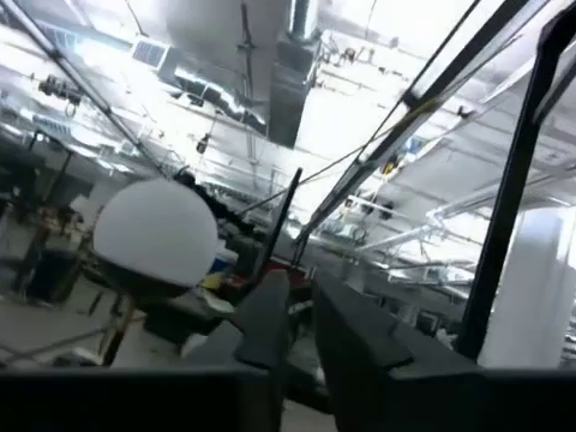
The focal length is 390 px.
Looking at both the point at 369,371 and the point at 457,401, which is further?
the point at 369,371

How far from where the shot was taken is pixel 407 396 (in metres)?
0.051

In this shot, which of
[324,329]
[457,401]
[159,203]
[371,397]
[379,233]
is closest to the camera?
[457,401]

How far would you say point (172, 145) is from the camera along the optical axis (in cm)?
410.2

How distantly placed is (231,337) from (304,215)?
3.849m

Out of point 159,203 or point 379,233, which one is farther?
point 379,233

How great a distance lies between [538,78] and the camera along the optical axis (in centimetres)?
72.7

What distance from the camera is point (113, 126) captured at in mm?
3960

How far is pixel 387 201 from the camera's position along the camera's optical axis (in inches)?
158.89

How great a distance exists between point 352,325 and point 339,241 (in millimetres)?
4078

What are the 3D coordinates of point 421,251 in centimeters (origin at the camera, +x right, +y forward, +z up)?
(140.8, 418.1, -37.4)

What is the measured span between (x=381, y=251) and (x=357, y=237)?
310 millimetres

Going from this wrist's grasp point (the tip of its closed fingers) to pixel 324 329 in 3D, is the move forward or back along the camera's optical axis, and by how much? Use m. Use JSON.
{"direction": "back", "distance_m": 0.023}

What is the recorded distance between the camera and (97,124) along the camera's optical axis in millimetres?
3950

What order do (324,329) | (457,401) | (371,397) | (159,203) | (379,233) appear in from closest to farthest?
(457,401), (371,397), (324,329), (159,203), (379,233)

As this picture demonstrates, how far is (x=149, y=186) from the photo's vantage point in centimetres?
58.1

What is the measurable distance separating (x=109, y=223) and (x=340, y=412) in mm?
552

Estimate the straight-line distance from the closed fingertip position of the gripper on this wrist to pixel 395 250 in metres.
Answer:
4.248

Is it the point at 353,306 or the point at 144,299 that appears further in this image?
the point at 144,299

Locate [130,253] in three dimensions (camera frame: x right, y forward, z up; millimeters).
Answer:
(-235, 564, -56)

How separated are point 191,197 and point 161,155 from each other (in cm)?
373.4

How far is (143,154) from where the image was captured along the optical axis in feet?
13.087

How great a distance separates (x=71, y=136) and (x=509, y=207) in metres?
4.287

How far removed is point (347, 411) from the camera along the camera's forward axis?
7.4cm

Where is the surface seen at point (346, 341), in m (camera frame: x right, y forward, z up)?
(0.011, 0.074, -0.024)

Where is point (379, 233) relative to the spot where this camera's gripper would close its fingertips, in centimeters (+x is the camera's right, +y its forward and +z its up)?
(95.0, 401.2, -16.3)

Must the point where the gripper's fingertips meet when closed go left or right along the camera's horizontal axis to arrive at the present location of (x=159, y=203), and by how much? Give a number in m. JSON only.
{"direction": "left", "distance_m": 0.200}
